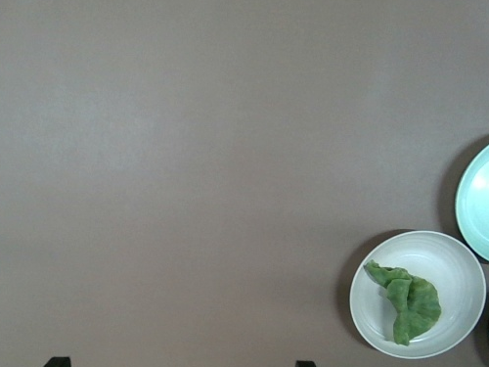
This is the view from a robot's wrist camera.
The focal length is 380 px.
How far apart, point to point, are the wrinkled green lettuce located at (x=414, y=298) and the plate located at (x=435, y=256), in inches? Answer in JSON. Answer: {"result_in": 2.8}
i need the depth for the plate located at (x=435, y=256)
Give it in inches. Answer in JSON. Answer: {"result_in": 22.3}
I'd like to know the width of the plate located at (x=435, y=256). Give it in inches. Answer in JSON. Answer: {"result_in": 7.7}
